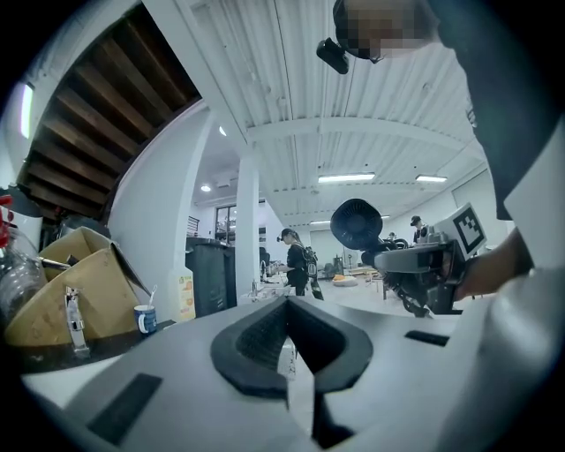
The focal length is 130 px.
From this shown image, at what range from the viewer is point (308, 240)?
4852 millimetres

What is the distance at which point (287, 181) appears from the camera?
10.045 feet

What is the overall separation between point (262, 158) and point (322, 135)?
1.11 metres

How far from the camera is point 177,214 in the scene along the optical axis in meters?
0.76

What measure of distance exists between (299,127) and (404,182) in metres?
3.57

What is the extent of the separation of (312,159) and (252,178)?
128.6 cm

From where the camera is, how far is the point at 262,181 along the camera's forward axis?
2624 mm

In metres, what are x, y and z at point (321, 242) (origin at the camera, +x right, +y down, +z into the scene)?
(1.433, 0.576, 4.885)

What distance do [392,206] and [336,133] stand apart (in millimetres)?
3885

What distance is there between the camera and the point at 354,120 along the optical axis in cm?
144.4

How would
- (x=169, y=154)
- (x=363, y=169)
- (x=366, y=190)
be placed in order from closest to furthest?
(x=169, y=154)
(x=363, y=169)
(x=366, y=190)

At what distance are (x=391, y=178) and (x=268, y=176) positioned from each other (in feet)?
10.53

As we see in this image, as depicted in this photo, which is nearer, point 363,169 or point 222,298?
point 222,298

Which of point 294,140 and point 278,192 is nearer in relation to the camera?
point 294,140

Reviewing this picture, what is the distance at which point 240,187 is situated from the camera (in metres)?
1.76

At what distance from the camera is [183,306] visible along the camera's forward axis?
16.11 inches

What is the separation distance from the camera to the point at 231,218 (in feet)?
21.75

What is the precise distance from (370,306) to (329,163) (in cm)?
304.8

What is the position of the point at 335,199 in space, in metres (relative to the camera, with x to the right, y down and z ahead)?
(1.580, -0.838, 3.908)

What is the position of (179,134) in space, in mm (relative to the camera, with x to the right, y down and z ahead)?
(-1126, -1004, 1047)

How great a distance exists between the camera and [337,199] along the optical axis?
3.86 metres

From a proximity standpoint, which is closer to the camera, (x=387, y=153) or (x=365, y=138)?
(x=365, y=138)

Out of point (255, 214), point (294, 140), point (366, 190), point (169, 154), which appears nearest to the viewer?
point (169, 154)
